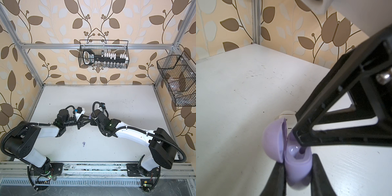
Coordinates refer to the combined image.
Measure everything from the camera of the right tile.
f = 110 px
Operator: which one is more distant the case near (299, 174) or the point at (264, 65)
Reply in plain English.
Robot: For the case near (299, 174) versus the point at (264, 65), the deeper object is the point at (264, 65).
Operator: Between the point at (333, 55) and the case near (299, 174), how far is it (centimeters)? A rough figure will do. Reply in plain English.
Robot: Between the case near (299, 174) and the point at (333, 55), the distance is 68 centimeters.
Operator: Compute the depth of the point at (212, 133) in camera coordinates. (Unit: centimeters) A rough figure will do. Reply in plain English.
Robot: The point at (212, 133) lies at roughly 23 centimeters from the camera.
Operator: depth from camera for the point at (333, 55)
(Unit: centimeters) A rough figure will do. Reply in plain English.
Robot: The point at (333, 55) is at a depth of 65 centimeters.
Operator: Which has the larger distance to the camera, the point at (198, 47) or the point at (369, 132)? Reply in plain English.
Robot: As for the point at (198, 47) and the point at (369, 132), the farther away is the point at (198, 47).
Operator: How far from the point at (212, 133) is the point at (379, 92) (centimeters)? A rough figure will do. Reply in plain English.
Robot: The real-world distance between the point at (379, 92) and the point at (212, 133) is approximately 28 centimeters.
